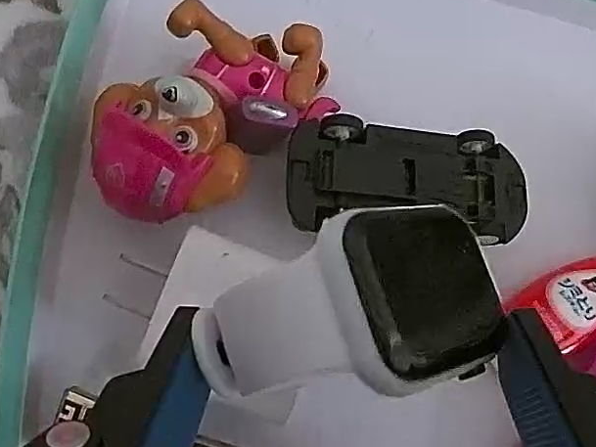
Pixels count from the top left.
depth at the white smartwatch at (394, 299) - 9 cm
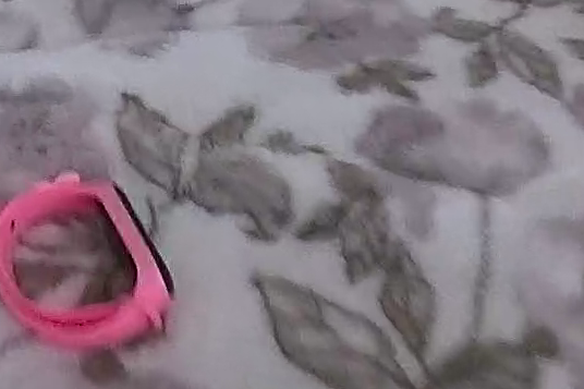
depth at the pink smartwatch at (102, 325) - 19 cm
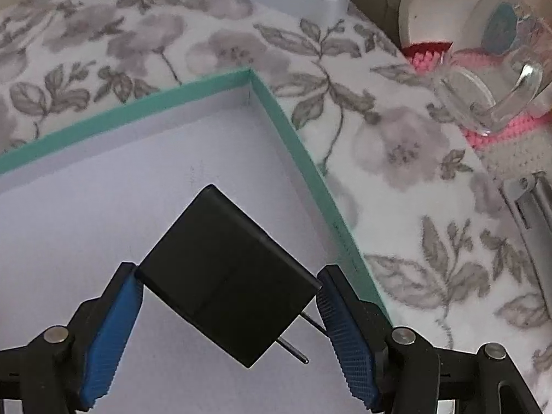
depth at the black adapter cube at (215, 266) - 10 cm
